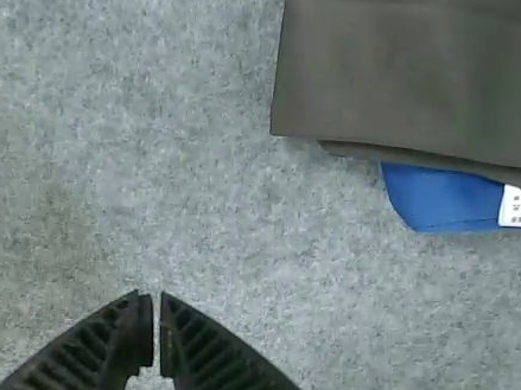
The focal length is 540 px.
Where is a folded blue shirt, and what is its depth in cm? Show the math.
Location: (453, 196)
Edges: (471, 231), (478, 175)
Apparent size = sqrt((478 - 471)**2 + (231 - 175)**2) = 56 px
Physical size ~ 1.8 cm
Distance = focal length * physical size / apparent size = 540 * 1.8 / 56 = 17.4 cm
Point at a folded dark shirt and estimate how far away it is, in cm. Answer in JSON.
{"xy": [430, 53], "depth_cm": 15.9}
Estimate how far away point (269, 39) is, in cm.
19.1
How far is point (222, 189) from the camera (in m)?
0.21
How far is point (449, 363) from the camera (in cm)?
23.6
